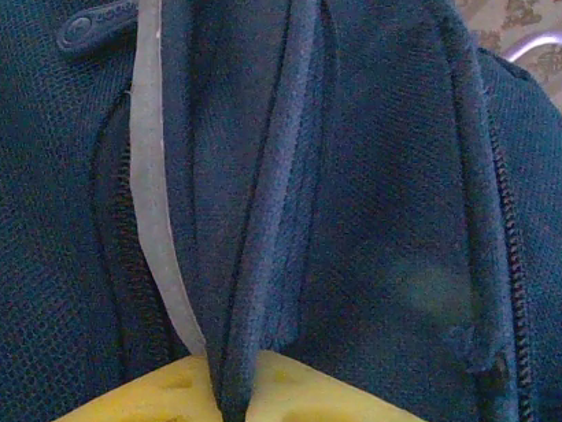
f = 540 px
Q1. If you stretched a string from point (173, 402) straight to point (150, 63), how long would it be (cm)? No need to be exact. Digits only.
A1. 6

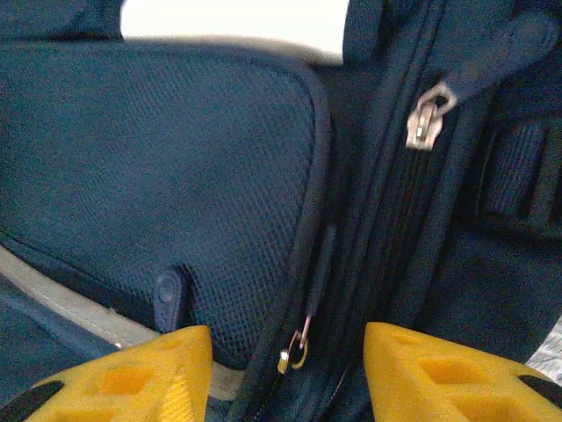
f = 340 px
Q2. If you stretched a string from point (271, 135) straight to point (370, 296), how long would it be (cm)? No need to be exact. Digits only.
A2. 6

